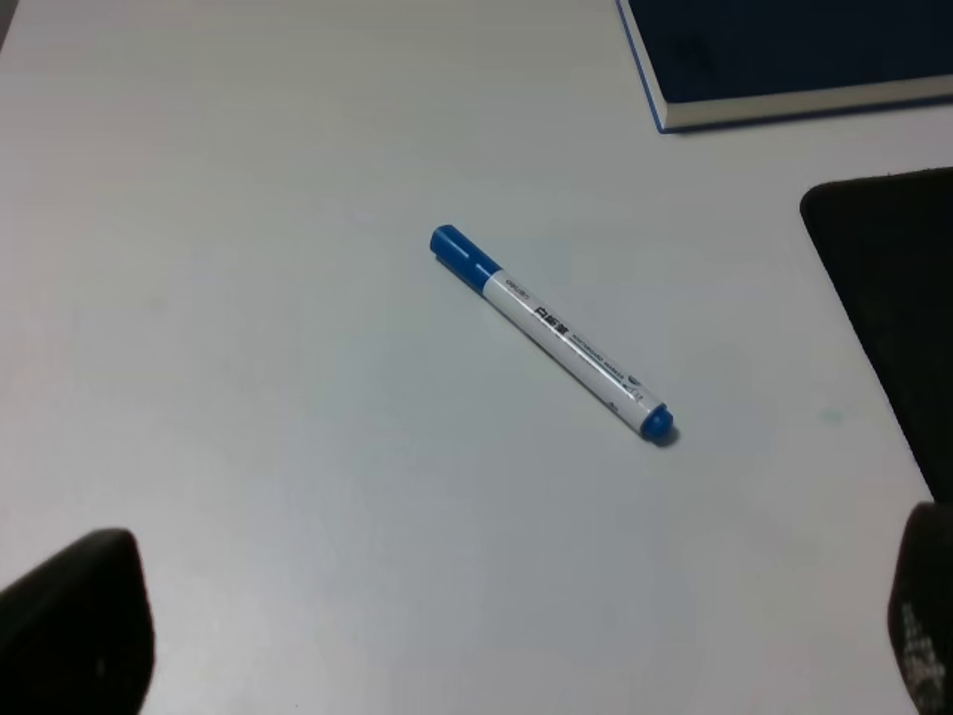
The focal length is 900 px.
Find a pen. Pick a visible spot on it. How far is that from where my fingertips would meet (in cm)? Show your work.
Where the fingertips would meet: at (509, 583), depth ≈ 12.4 cm
Pen: at (551, 332), depth ≈ 38.3 cm
Forward = object depth - fingertip depth = 38.3 - 12.4 = 25.9 cm
Right of the fingertips ≈ 2.5 cm
Down from the fingertips ≈ -4.3 cm
Distance = sqrt(forward^2 + right^2 + down^2) = sqrt(25.9^2 + 2.5^2 + (-4.3)^2) = 26.4 cm
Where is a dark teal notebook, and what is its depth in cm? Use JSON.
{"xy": [789, 51], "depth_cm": 48.3}
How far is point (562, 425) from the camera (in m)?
0.38
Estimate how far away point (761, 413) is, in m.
0.38
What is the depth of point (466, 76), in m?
0.48
